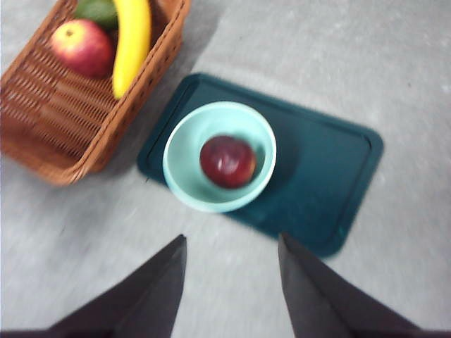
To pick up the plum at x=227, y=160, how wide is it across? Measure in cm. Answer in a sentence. A grasp on the plum at x=227, y=160 requires a jaw opening of about 6 cm.
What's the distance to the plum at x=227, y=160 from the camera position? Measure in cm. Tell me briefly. The plum at x=227, y=160 sits 33 cm from the camera.
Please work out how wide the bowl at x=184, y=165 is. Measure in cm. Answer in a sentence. To fit around the bowl at x=184, y=165, the fingers should spread 12 cm.
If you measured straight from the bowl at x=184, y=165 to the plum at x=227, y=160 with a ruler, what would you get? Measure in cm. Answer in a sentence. Going straight from the bowl at x=184, y=165 to the plum at x=227, y=160 covers 6 cm.
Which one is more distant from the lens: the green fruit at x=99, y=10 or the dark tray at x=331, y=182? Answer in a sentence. Of the green fruit at x=99, y=10 and the dark tray at x=331, y=182, the more distant from the viewpoint is the green fruit.
